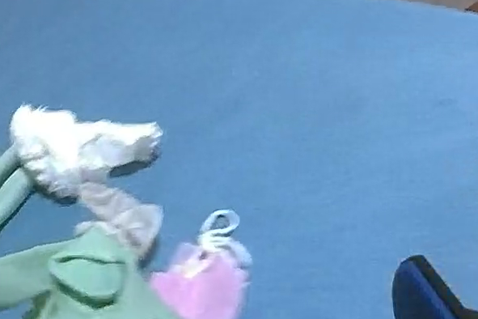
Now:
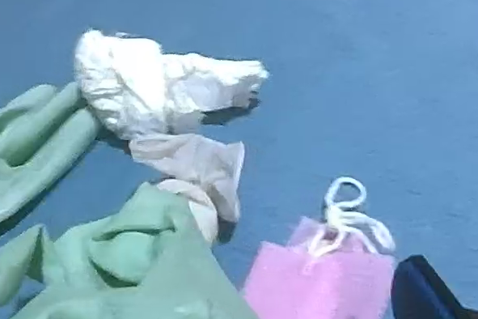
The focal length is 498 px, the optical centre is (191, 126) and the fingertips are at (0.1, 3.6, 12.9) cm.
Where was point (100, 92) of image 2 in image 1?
[30, 156]
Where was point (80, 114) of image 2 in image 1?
[16, 173]
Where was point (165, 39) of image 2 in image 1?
[82, 108]
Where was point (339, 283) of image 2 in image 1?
[205, 294]
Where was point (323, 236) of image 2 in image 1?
[198, 256]
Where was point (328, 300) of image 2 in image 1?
[196, 308]
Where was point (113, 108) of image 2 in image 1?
[40, 167]
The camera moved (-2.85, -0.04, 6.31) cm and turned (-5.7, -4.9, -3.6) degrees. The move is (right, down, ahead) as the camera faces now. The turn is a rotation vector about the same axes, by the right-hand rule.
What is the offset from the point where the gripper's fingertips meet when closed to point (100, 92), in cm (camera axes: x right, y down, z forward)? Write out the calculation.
Same point in image 1: (30, 156)
Lens distortion: too large to triangulate
Depth by eye ≈ 23.0 cm
Right of the camera = (x - centre x) × depth / focal length = (100 - 191) × 23.0 / 498 = -4.2 cm
Down from the camera = (y - centre y) × depth / focal length = (92 - 126) × 23.0 / 498 = -1.6 cm
Offset = (right, down, depth) - fingertips = (-4.2, -1.6, 23.0) - (0.1, 3.6, 12.9) = (-4.3, -5.2, 10.1) cm
Between the fingers? no
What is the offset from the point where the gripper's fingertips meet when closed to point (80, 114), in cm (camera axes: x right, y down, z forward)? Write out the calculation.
Same point in image 1: (16, 173)
Lens distortion: too large to triangulate
Depth by eye ≈ 24.6 cm
Right of the camera = (x - centre x) × depth / focal length = (80 - 191) × 24.6 / 498 = -5.5 cm
Down from the camera = (y - centre y) × depth / focal length = (114 - 126) × 24.6 / 498 = -0.6 cm
Offset = (right, down, depth) - fingertips = (-5.5, -0.6, 24.6) - (0.1, 3.6, 12.9) = (-5.6, -4.2, 11.7) cm
Between the fingers? no
